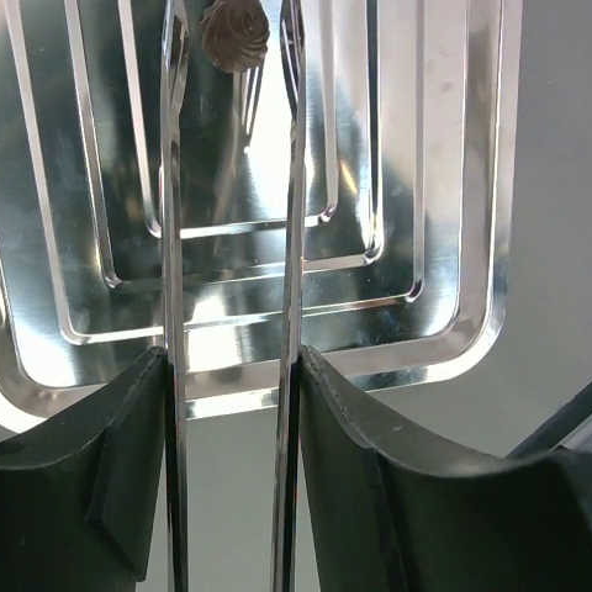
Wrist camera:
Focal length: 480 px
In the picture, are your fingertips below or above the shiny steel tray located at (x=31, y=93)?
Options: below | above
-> below
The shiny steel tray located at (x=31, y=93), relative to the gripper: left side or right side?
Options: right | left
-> left
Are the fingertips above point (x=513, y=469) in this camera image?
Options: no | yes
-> yes
